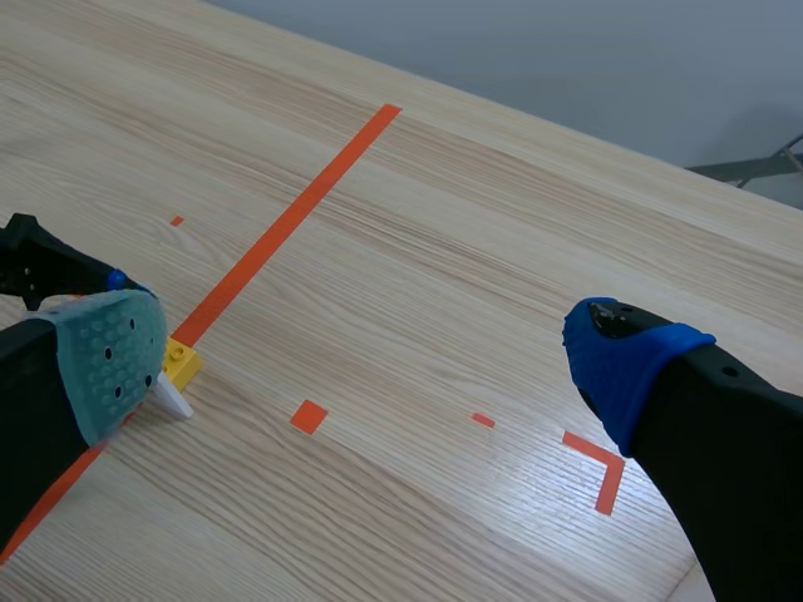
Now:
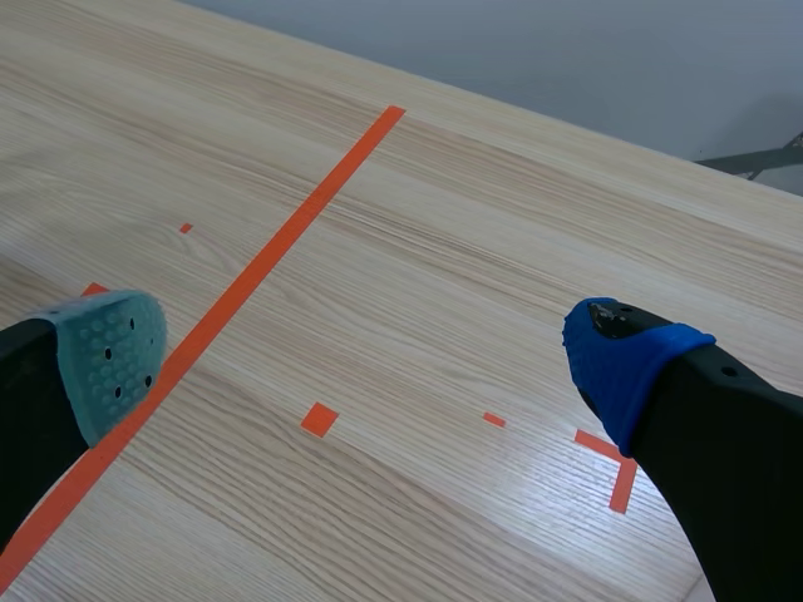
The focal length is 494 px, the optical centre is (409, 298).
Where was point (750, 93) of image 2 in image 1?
[741, 102]
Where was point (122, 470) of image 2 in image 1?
[106, 464]
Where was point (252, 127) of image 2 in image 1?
[247, 121]
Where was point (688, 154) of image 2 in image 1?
[679, 162]
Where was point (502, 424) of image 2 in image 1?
[491, 425]
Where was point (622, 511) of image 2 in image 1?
[608, 512]
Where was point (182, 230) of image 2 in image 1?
[173, 223]
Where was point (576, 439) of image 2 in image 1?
[564, 441]
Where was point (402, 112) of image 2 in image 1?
[397, 110]
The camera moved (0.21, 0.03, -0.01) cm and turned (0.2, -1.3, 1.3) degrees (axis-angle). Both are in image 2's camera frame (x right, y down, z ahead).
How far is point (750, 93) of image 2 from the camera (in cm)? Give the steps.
Match in image 1: (741, 102)
Lens distortion: small
Corrected for the turn = (741, 102) rotated by (-0.2, 1.3, -1.3) degrees = (752, 93)
Shift in x = 752 - 750 = 2 px, too small to triangulate
Estimated depth ≈ 125.1 cm
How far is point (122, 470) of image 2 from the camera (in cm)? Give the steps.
Match in image 1: (106, 464)
Lens distortion: small
Corrected for the turn = (106, 464) rotated by (-0.2, 1.3, -1.3) degrees = (125, 470)
Shift in x = 125 - 122 = 3 px, too small to triangulate
Estimated depth ≈ 31.7 cm
